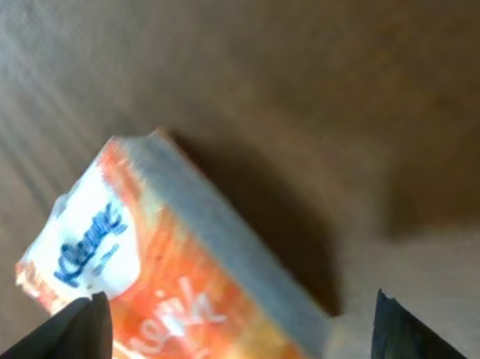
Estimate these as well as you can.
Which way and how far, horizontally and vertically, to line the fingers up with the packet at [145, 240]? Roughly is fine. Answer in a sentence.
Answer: To line the gripper up with the packet at [145, 240], it should move 2 cm to the left and 1 cm up.
